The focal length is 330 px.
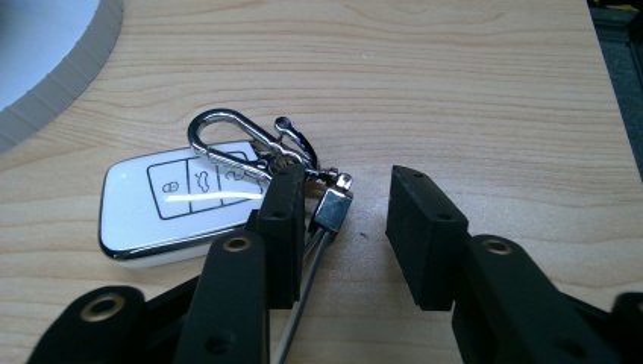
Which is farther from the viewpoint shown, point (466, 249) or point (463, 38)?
point (463, 38)

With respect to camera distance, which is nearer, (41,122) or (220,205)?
(220,205)

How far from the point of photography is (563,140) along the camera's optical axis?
129 millimetres

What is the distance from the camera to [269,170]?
0.361 feet

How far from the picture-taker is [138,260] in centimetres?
10.3

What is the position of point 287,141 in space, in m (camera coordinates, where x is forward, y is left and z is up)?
(0.116, 0.012, 0.014)

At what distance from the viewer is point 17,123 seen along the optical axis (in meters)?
0.137

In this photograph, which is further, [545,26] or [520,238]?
[545,26]

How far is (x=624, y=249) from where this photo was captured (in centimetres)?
11.0

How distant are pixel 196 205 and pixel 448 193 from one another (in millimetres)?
89

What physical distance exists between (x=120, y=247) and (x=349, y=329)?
0.249 feet

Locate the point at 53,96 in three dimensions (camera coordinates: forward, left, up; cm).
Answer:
(14.2, 11.6, 3.7)

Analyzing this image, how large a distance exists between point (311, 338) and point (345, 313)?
0.51 inches

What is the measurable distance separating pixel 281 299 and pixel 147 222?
0.057 metres

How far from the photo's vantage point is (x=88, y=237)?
4.77 inches

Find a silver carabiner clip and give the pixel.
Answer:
[228,140]

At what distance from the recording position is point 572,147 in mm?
127

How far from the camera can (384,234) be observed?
0.116 m
